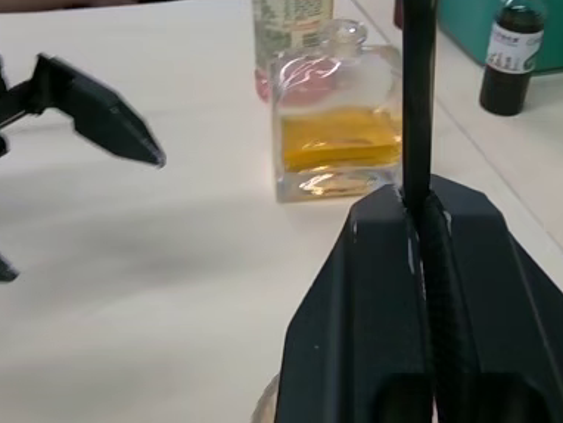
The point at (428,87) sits 3.4 inches from the camera.
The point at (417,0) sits 3.4 inches from the camera.
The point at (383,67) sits 13.9 inches from the camera.
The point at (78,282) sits 13.2 inches from the camera.
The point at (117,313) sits 12.7 inches from the camera.
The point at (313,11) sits 16.4 inches from the camera.
